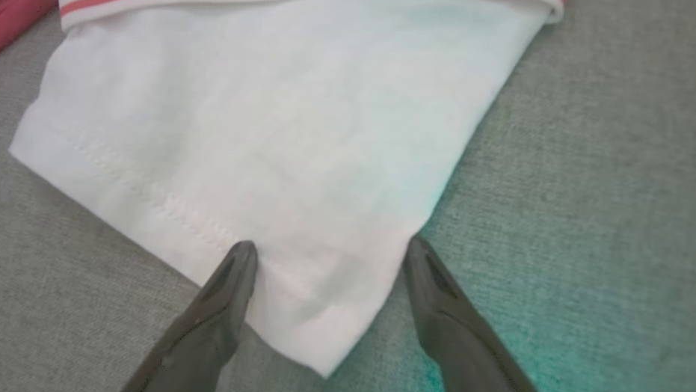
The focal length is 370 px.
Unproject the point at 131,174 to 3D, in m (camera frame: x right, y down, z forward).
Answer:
(-0.064, -0.006, 0.106)

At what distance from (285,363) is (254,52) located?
9.4 cm

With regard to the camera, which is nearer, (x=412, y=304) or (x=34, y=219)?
(x=412, y=304)

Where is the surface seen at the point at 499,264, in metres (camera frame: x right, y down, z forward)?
(0.039, 0.018, 0.098)

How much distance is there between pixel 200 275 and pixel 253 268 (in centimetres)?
1.7

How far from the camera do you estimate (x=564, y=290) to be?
0.312 ft

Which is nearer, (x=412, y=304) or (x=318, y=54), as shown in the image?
(x=412, y=304)

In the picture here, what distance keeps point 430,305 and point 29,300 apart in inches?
4.78

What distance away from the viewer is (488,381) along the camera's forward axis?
0.066 metres

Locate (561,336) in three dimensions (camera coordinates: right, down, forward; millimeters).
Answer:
(53, 35, 92)

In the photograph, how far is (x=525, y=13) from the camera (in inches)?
4.46

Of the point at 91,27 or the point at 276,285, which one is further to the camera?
the point at 91,27

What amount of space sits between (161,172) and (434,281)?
0.084 metres

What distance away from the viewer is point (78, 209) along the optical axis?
0.112m

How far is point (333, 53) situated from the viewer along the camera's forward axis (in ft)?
0.381

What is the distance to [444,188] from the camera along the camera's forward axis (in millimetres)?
105

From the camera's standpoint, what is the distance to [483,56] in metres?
0.114

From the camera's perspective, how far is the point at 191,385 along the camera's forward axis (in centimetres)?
6.4

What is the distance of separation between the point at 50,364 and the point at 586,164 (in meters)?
0.165

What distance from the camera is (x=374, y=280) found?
0.313 feet
